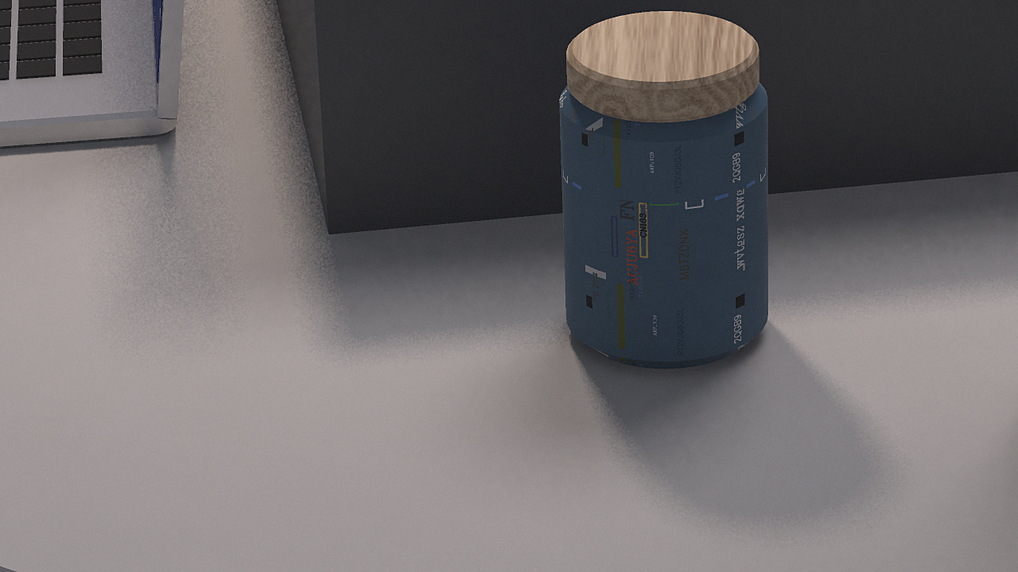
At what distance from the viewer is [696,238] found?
1.26 metres

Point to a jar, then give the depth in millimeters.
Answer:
(665,189), 1246 millimeters

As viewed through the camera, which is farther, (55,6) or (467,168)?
(55,6)

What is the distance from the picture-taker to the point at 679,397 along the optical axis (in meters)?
1.26

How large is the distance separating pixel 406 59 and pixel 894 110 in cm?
18.9

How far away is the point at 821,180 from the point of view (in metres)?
1.41

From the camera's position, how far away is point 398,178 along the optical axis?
1384mm

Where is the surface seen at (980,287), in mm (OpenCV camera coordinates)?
(171, 1, 1331)

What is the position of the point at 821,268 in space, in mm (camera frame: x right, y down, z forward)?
(115, -7, 1350)

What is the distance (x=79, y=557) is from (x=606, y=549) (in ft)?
0.56

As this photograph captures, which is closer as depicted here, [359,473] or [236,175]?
[359,473]

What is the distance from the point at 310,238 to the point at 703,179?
200 millimetres

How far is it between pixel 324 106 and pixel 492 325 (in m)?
0.11

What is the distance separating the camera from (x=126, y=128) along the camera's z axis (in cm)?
147.0

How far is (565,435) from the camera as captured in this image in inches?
48.95

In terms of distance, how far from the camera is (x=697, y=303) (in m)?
1.27

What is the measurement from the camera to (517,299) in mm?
1336
